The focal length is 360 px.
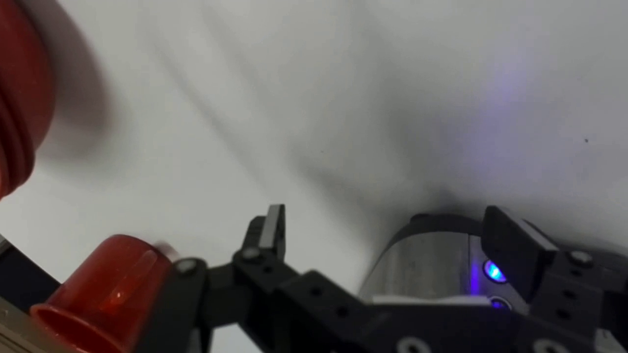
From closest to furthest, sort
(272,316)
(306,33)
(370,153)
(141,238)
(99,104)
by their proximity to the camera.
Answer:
(272,316)
(306,33)
(370,153)
(99,104)
(141,238)

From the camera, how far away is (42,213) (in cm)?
36.7

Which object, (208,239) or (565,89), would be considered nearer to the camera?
(565,89)

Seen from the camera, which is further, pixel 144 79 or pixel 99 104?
pixel 99 104

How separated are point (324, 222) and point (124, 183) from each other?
164 mm

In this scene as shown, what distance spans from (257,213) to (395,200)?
9.9 cm

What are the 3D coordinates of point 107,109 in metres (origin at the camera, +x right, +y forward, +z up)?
(-0.137, 0.237, 0.045)

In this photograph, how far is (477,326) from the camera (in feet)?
0.29

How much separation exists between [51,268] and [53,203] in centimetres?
18.3

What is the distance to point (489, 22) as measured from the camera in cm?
14.1

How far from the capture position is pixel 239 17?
0.559ft

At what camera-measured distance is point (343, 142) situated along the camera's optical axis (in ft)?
0.64

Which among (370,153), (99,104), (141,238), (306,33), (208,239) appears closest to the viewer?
(306,33)

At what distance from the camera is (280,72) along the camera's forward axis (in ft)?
0.59

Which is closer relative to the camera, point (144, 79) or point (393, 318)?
point (393, 318)

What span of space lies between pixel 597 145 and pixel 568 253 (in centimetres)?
6.8

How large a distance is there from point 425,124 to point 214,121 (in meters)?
0.12

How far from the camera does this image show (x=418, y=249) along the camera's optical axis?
19.2cm

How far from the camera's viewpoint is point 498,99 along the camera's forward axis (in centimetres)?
15.7

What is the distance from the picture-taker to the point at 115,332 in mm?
296

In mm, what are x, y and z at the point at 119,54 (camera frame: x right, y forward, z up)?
(-112, 206, 71)

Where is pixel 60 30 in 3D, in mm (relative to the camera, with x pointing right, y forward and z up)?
(-148, 209, 86)

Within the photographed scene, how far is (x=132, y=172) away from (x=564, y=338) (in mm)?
275
